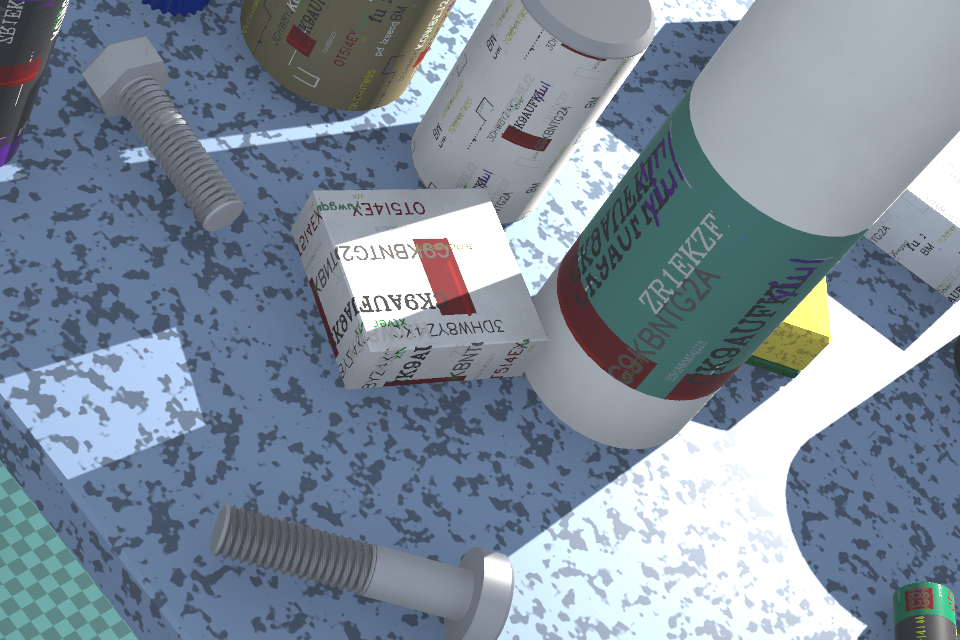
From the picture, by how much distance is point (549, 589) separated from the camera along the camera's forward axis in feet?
2.36

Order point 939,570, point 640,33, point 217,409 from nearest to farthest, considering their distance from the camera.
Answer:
point 217,409 < point 640,33 < point 939,570

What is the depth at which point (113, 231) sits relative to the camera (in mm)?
733

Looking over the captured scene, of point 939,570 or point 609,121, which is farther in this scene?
point 609,121

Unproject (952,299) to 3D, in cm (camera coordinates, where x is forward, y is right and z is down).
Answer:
(92.9, 24.4, -1.1)

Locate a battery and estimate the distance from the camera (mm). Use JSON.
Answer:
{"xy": [924, 612], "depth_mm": 764}

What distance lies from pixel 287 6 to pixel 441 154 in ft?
0.31

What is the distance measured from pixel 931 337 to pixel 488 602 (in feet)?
1.14

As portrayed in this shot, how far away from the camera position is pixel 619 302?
2.371 feet

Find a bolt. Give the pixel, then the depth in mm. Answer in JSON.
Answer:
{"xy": [376, 570], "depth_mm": 658}

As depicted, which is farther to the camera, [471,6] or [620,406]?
[471,6]

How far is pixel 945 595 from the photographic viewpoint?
772mm

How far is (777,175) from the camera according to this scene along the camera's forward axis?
2.130 ft

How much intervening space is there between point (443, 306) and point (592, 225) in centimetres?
7.0

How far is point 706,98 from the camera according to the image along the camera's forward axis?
66.7 centimetres

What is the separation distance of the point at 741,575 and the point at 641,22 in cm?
23.7

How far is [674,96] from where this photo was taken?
0.94 metres

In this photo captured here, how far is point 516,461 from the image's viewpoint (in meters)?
0.75

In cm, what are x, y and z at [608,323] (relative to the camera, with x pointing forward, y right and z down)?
(73.1, 5.2, 0.1)
